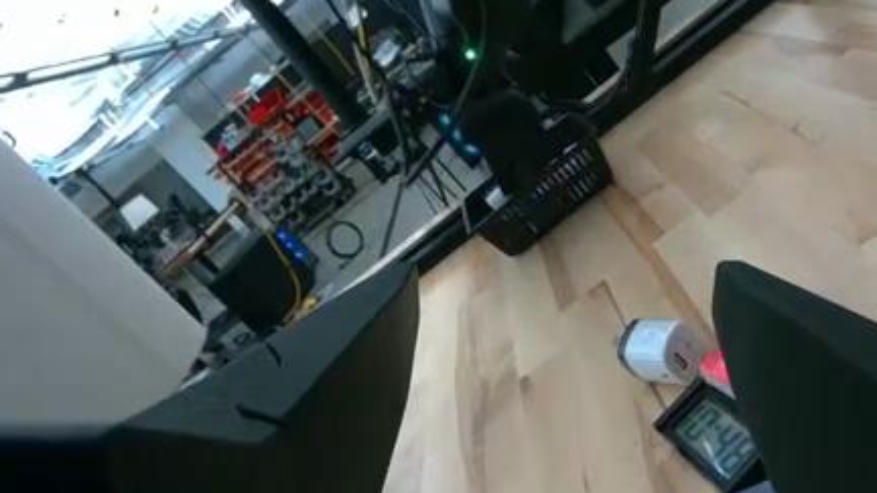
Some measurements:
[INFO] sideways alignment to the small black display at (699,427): Right by 7.7 cm
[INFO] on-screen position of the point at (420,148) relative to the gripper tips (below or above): Above
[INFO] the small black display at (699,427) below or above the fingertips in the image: Below
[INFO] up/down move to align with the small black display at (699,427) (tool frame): Down by 15.9 cm
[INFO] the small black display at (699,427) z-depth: 30.2 cm
